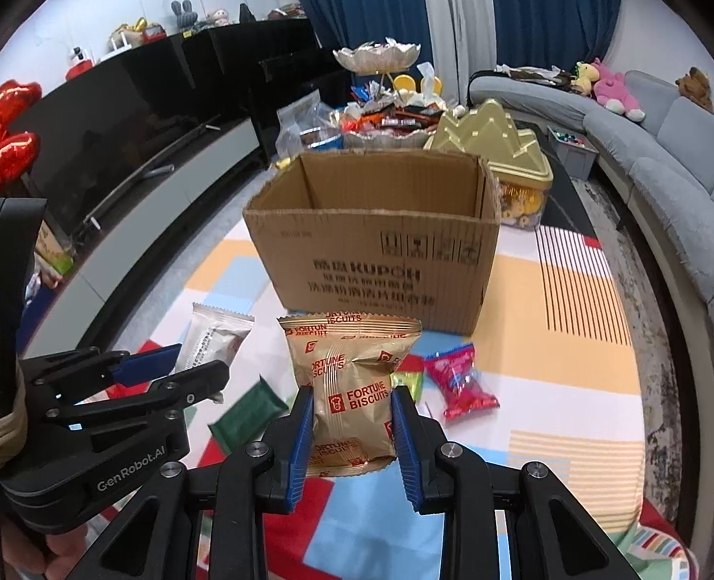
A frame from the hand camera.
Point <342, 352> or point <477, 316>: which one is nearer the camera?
point <342, 352>

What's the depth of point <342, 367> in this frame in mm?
110 millimetres

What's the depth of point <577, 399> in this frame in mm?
233 millimetres

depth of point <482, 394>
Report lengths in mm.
245 millimetres

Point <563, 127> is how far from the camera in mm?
1270 millimetres

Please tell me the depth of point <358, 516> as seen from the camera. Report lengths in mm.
202 millimetres

